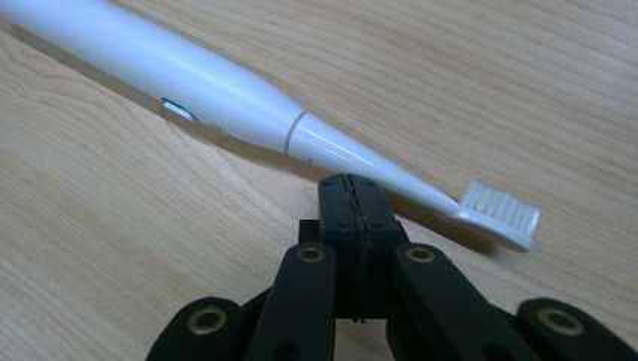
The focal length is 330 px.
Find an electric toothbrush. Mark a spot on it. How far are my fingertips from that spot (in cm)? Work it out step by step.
Where the fingertips would meet: pixel (344, 199), depth: about 11.2 cm
Electric toothbrush: pixel (226, 94), depth: about 11.2 cm
Forward = object depth - fingertip depth = 11.2 - 11.2 = 0.0 cm
Right of the fingertips: about -4.0 cm
Down from the fingertips: about -3.6 cm
Total distance = sqrt(forward^2 + right^2 + down^2) = sqrt(0.0^2 + (-4.0)^2 + (-3.6)^2) = 5.4 cm
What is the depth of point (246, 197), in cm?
11.9
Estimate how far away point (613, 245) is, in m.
0.11
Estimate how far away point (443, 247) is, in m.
0.11
